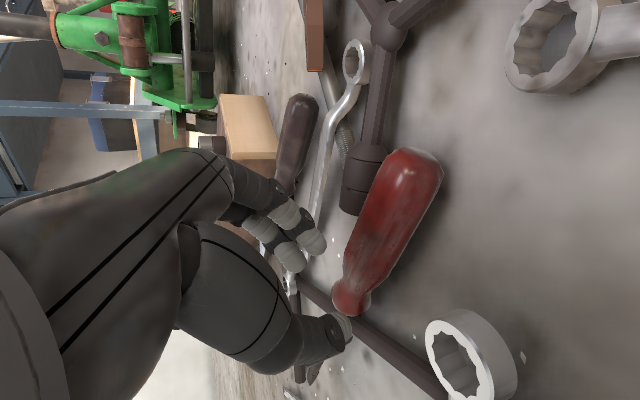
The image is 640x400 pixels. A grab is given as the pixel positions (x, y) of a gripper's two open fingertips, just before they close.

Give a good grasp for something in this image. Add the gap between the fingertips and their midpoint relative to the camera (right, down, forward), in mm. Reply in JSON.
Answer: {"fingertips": [[403, 144], [467, 191]], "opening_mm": 37, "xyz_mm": [41, -13, 122]}

